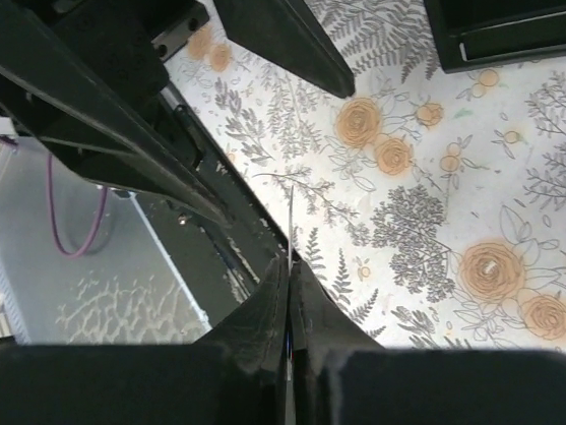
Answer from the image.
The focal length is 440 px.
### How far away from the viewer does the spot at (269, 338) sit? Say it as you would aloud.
eight centimetres

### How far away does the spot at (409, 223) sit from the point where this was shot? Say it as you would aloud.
thirty-two centimetres

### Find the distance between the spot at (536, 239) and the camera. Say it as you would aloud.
twenty-seven centimetres

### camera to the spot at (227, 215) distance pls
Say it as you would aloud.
fifteen centimetres

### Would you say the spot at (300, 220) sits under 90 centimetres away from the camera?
yes

